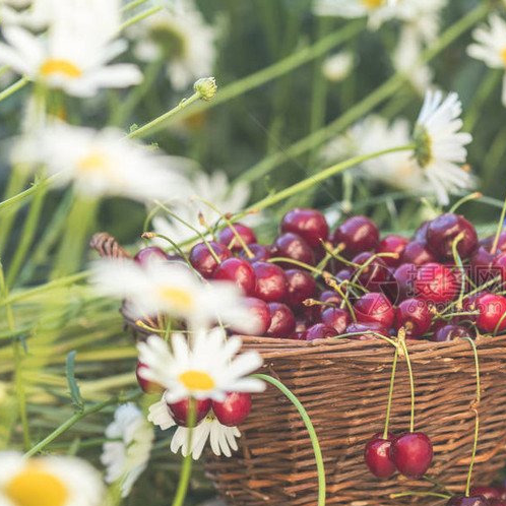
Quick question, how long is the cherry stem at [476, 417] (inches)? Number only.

2.4

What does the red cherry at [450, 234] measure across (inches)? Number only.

0.9

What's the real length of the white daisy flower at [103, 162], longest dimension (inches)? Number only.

2.1

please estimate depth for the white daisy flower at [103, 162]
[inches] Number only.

14.3

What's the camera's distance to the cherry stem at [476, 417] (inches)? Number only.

19.5

